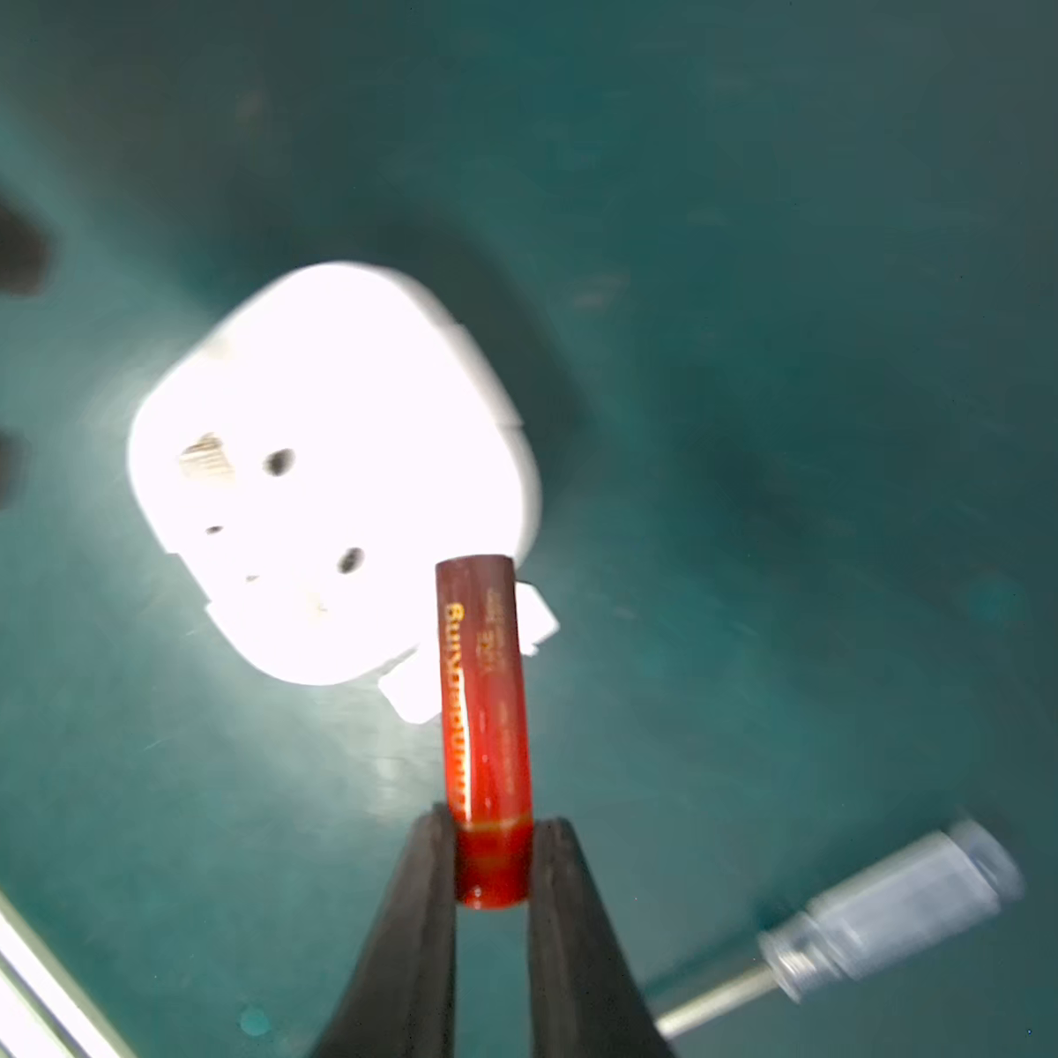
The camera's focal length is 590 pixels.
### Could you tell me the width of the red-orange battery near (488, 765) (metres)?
0.013 metres

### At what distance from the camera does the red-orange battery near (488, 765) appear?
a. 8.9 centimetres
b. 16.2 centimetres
a

